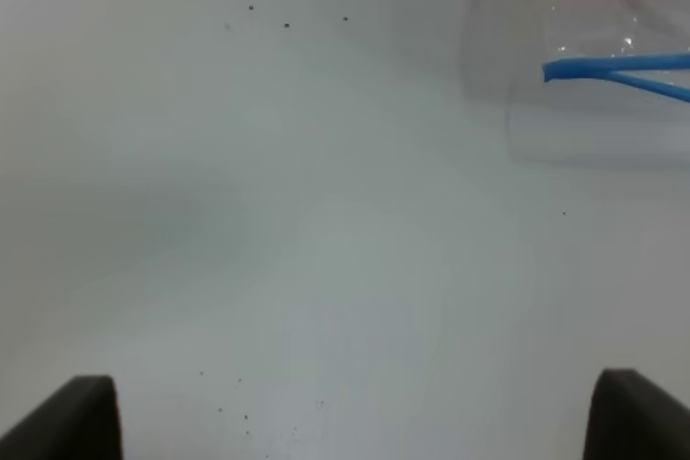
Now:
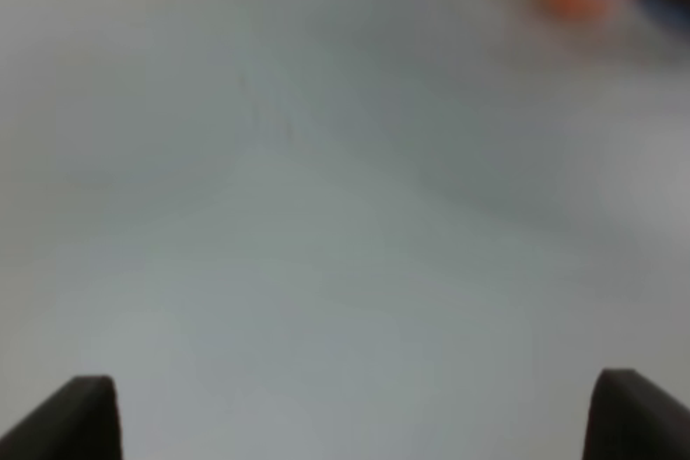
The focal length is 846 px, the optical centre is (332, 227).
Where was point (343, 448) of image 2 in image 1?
[342, 338]
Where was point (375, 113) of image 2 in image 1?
[378, 6]
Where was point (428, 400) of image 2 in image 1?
[434, 292]
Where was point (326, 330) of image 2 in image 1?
[324, 221]
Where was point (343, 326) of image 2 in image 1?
[342, 217]
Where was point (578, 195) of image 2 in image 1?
[594, 89]
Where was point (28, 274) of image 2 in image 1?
[4, 159]
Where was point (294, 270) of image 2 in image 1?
[290, 160]
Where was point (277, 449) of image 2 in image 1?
[271, 339]
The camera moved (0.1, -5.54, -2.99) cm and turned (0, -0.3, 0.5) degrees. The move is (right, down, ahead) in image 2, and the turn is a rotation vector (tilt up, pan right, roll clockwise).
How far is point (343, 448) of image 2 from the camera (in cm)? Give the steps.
Match in image 1: (342, 338)
Lens distortion: small
Corrected for the turn = (342, 338) rotated by (0, 0.3, -0.5) degrees = (347, 338)
Parallax in y = 338 - 448 = -110 px
Pixels from centre = 338 - 227 = 111 px
Depth = (focal length * move down - pixels from centre * move ahead) / parallax = (846 * (-5.54) - 111 * (-2.99)) / (-110) = (-4686.84 - (-331.89)) / (-110) = -4354.95 / (-110) = 39.6 cm
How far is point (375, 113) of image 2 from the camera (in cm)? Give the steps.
Match in image 1: (378, 6)
Lens distortion: small
Corrected for the turn = (378, 6) rotated by (0, 0.3, -0.5) degrees = (381, 6)
Parallax in y = 6 - 113 = -107 px
Pixels from centre = 6 - 227 = -221 px
Depth = (focal length * move down - pixels from centre * move ahead) / parallax = (846 * (-5.54) - (-221) * (-2.99)) / (-107) = (-4686.84 - 660.79) / (-107) = -5347.63 / (-107) = 50.0 cm
